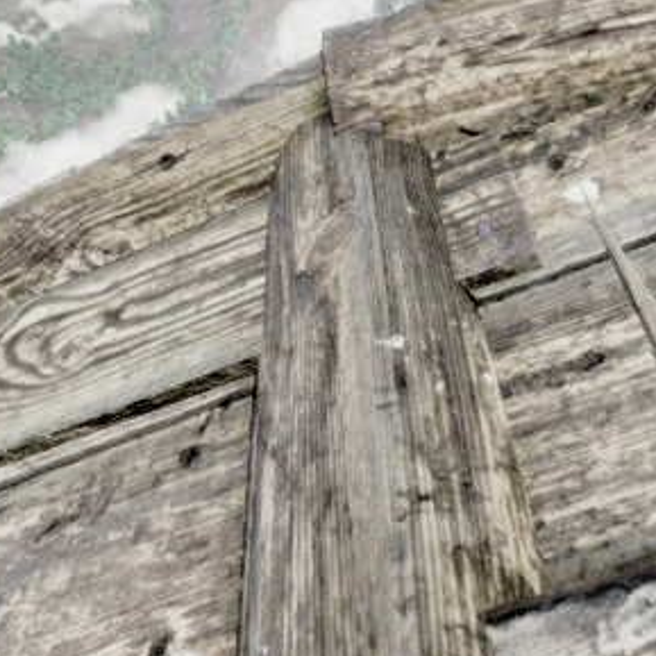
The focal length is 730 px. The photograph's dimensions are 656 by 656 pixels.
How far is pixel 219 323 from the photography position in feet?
4.88

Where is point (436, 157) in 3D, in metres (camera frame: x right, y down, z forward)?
(0.23, -0.35, 1.50)

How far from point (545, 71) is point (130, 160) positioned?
38.8 inches

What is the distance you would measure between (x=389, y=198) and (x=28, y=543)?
2.98 ft

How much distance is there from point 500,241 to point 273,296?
0.43 meters

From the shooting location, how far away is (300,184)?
1512 mm

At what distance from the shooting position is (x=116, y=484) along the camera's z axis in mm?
1382

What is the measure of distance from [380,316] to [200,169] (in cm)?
83

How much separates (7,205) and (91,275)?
0.27 m

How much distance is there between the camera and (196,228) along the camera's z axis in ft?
5.96

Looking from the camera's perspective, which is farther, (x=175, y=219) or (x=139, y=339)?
(x=175, y=219)

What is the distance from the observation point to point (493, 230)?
4.14 ft

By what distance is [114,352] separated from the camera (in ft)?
5.30

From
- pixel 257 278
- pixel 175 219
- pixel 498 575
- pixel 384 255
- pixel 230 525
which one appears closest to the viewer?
pixel 498 575

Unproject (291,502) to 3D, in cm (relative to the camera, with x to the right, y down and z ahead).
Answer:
(-4, 24, 98)

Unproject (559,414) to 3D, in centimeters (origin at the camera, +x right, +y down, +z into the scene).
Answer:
(33, 12, 98)

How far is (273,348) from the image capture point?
1.27 metres

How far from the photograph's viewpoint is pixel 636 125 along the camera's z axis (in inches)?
51.1

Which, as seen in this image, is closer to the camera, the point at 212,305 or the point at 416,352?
the point at 416,352

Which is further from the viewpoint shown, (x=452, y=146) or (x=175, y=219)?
(x=175, y=219)

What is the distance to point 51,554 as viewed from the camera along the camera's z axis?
135 centimetres

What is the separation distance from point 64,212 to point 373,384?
46.7 inches

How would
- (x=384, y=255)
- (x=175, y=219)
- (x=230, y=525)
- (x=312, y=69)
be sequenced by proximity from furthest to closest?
(x=175, y=219) → (x=312, y=69) → (x=384, y=255) → (x=230, y=525)
